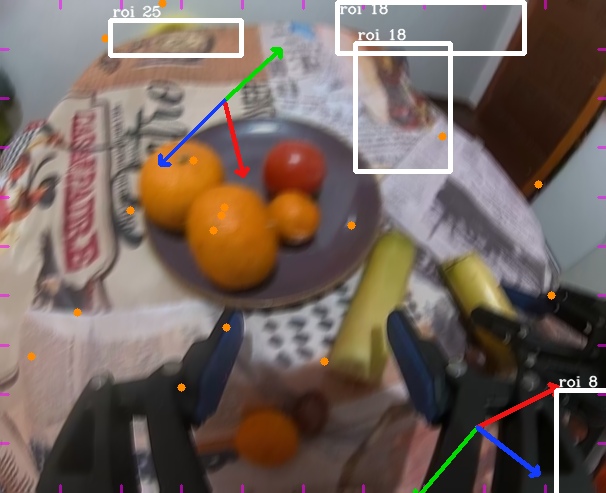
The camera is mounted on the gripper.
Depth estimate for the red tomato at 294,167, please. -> 191mm
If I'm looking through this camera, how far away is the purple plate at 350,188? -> 227mm
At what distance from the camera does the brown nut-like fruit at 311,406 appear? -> 132mm
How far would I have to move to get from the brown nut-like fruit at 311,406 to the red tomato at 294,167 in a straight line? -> 158mm
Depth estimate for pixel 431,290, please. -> 202mm
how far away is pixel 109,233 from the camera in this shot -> 182mm
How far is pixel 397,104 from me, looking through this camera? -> 342mm
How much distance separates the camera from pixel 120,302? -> 160mm
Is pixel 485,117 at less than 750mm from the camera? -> no
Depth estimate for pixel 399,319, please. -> 96mm
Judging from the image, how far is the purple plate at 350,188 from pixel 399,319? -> 153mm
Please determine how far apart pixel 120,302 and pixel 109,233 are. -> 61mm
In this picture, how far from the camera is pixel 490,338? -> 162mm
